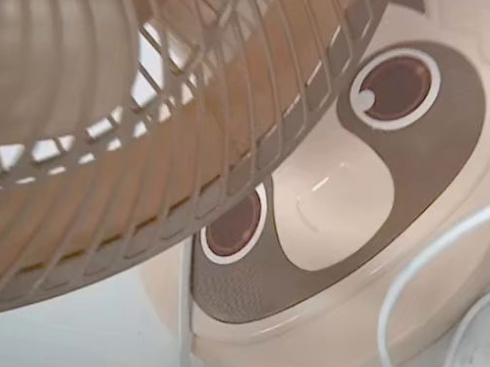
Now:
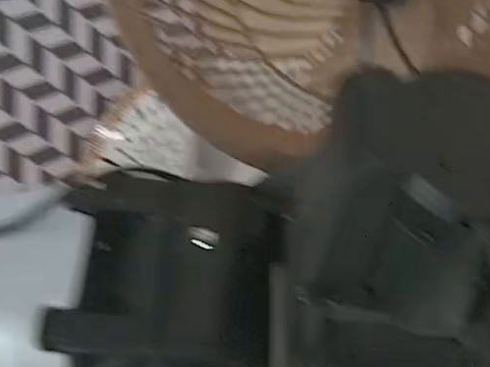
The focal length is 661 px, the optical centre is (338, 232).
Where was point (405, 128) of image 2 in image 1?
moved
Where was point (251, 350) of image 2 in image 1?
moved
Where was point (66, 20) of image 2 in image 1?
out of view
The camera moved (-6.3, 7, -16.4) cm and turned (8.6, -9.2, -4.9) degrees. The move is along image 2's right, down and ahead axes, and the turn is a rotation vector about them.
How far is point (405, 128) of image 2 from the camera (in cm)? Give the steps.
In image 1: it moved, so can't triangulate
Depth by eye ≈ 18.0 cm
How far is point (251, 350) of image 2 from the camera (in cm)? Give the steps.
In image 1: it moved, so can't triangulate
Depth by eye ≈ 20.9 cm
